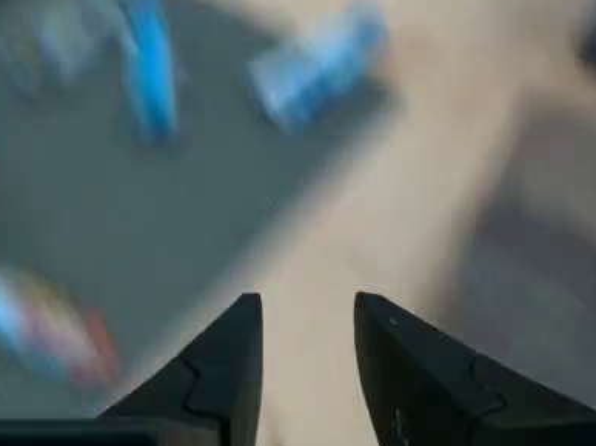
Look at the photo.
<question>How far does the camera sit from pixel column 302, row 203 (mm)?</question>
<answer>Approximately 328 mm.</answer>
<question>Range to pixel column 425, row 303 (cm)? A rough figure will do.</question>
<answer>Approximately 30 cm.</answer>
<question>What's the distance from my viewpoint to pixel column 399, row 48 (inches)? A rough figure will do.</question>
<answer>Approximately 16 in.</answer>
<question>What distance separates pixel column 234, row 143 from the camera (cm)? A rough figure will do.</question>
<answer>Approximately 35 cm.</answer>
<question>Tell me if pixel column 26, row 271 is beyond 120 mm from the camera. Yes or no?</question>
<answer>Yes.</answer>
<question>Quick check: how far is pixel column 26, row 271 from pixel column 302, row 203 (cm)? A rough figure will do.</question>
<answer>Approximately 18 cm.</answer>
